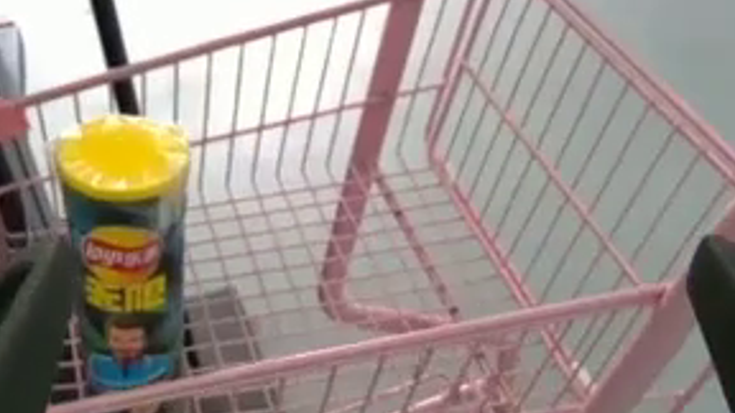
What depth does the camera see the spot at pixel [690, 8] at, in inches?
I'd estimate 90.0 inches.
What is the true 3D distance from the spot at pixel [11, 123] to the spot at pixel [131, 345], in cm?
About 23.9 centimetres.
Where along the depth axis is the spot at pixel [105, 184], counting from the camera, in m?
Roughly 0.415 metres from the viewpoint.
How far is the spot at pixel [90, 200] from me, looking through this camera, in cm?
About 41.9 centimetres from the camera.
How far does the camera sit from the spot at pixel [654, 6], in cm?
Depth: 228.1 centimetres.
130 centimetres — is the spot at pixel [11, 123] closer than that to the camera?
Yes.
